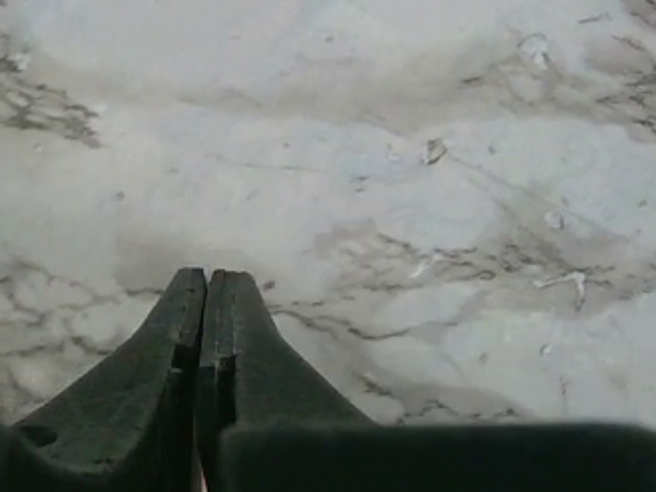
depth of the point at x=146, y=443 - 7 centimetres
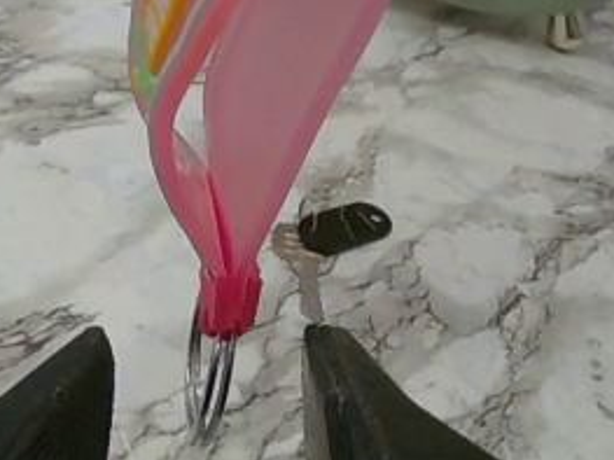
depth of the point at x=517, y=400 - 35 centimetres
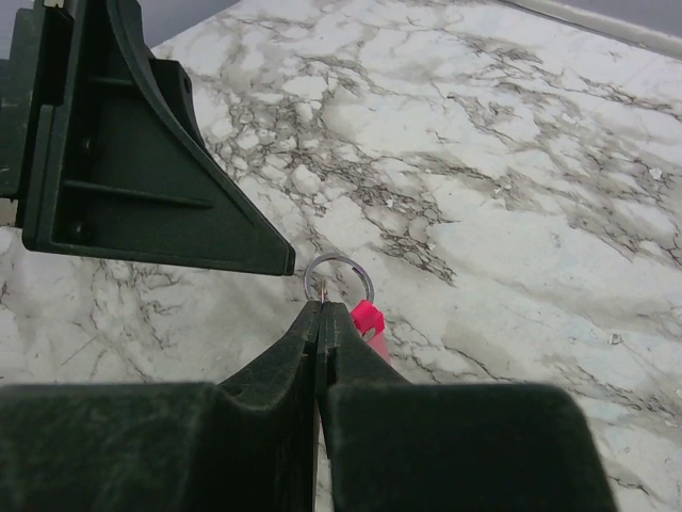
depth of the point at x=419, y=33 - 49 centimetres
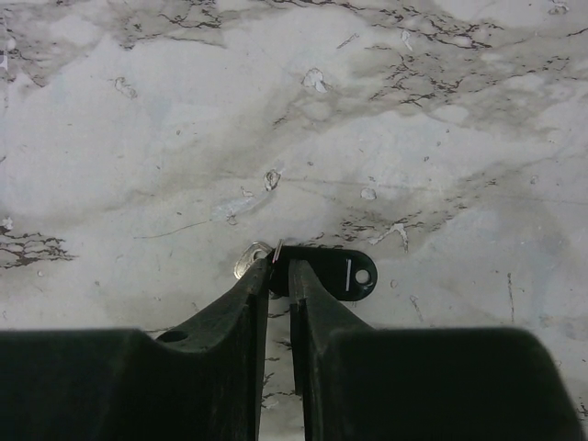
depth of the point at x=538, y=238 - 15 centimetres
